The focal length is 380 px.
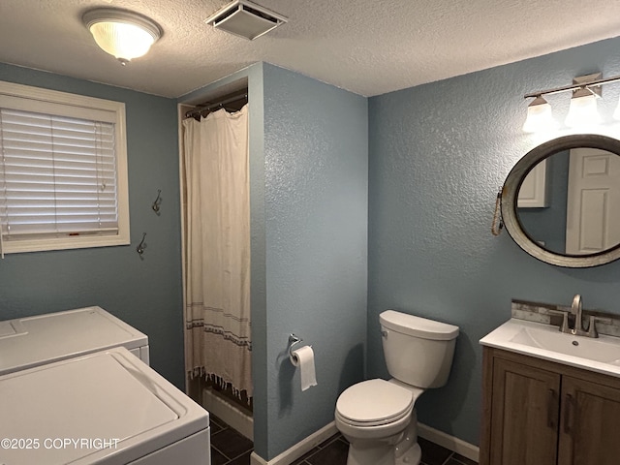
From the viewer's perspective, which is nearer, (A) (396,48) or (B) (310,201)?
(A) (396,48)

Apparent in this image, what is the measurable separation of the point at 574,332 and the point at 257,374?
1633 mm

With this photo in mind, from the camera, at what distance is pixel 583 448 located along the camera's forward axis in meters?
1.54

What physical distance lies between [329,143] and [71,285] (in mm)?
1760

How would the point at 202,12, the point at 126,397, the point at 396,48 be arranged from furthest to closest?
the point at 396,48 → the point at 202,12 → the point at 126,397

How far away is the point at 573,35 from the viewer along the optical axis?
5.64 feet

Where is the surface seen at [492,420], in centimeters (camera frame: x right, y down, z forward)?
(85, 87, 177)

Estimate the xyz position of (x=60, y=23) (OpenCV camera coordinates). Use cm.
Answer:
(-102, -86, 157)

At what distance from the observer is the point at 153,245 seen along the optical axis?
102 inches

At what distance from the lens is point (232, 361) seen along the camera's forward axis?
2408 millimetres

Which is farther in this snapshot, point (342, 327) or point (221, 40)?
point (342, 327)

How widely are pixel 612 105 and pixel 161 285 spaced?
274 centimetres

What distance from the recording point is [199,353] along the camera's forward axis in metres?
2.71

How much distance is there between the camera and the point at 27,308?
2105 millimetres

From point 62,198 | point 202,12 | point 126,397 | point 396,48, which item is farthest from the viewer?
point 62,198

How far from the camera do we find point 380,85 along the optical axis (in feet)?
7.95

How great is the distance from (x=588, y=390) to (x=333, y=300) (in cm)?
137

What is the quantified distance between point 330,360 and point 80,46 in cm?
221

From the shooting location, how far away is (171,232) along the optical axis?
2.70 metres

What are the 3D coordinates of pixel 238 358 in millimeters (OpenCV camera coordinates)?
(-438, 777, 2354)

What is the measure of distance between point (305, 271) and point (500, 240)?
1109 millimetres

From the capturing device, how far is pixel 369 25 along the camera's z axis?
1.61 meters

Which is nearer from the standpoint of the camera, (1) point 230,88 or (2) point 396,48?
(2) point 396,48
